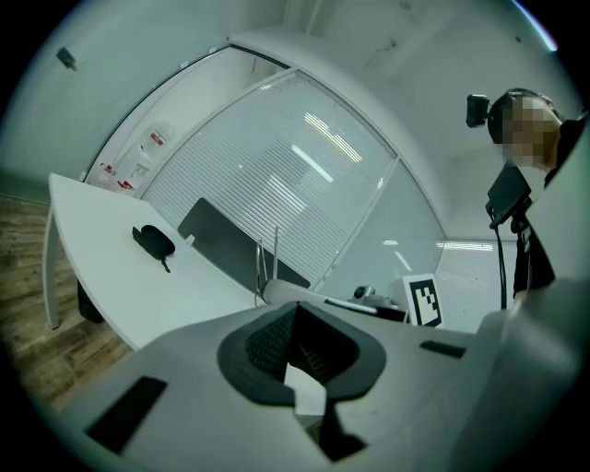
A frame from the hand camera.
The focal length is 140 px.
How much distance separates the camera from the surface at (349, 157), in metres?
0.879m.
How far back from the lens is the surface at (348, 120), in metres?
0.890m.
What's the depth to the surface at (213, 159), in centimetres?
67.4cm.
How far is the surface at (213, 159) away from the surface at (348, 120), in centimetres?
104.0cm.
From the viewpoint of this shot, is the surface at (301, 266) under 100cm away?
Yes.
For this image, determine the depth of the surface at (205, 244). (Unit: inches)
25.3in.
